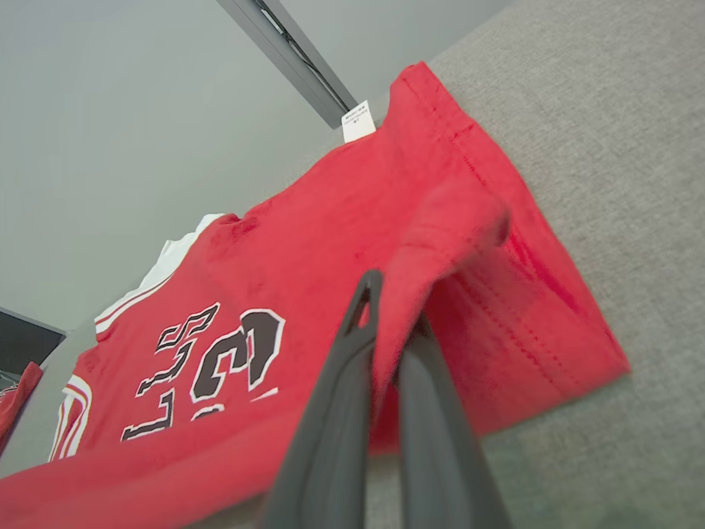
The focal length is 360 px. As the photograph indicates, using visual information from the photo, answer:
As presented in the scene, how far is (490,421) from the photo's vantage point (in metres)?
0.110

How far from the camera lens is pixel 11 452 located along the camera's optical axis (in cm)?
40.7

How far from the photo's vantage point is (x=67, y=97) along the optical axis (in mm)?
572

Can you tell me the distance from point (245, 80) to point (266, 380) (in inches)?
20.63

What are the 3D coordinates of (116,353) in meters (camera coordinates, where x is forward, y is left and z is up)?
(0.322, 0.201, -0.076)

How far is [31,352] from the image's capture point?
1848 mm

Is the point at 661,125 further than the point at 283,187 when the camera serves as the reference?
No

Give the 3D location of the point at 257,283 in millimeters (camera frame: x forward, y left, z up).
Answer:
(231, 59, -12)

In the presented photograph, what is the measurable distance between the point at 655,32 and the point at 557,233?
12.1 cm

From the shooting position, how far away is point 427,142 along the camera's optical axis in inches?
7.51

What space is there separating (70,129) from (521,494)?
0.778 meters

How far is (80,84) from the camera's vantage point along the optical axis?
1.834 ft

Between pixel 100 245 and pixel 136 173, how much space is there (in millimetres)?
233

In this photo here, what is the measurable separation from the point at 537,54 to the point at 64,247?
0.955m

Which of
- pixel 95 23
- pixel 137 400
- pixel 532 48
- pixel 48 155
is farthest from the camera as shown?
pixel 48 155

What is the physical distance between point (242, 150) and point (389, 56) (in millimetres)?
297

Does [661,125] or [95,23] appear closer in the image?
[661,125]

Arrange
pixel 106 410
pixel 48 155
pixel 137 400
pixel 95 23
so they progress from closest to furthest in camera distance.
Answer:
pixel 137 400 → pixel 106 410 → pixel 95 23 → pixel 48 155

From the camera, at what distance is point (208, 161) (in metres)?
0.663

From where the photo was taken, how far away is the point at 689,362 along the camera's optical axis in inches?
3.49

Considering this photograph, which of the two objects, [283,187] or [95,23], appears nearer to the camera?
[283,187]

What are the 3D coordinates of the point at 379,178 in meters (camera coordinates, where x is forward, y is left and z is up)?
(0.215, -0.016, 0.052)

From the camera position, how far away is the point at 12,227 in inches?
30.07
